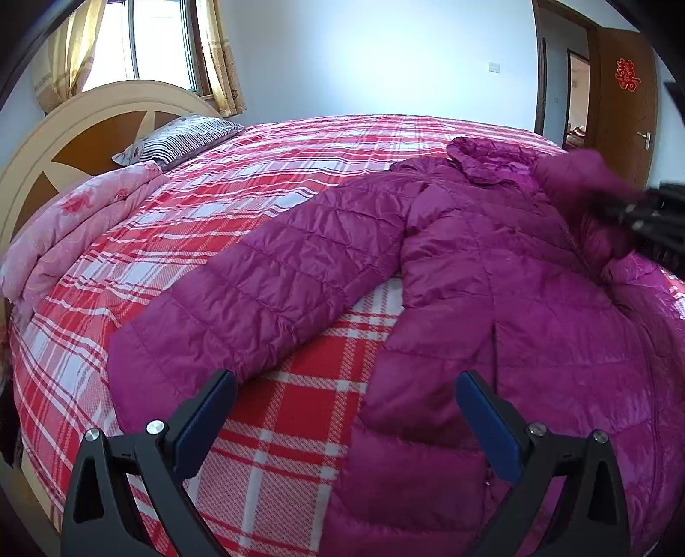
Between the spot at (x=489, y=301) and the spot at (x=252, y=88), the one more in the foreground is the spot at (x=489, y=301).
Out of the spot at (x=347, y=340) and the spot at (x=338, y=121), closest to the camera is the spot at (x=347, y=340).
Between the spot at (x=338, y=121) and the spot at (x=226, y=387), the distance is 114.8cm.
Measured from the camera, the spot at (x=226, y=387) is 9.5cm away.
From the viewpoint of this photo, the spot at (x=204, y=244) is 28.4cm away.
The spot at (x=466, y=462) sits 9.8cm from the camera.
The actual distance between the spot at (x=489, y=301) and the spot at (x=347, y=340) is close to 9.8cm.
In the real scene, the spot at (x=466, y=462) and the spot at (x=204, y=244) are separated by 32.8cm, point to point.
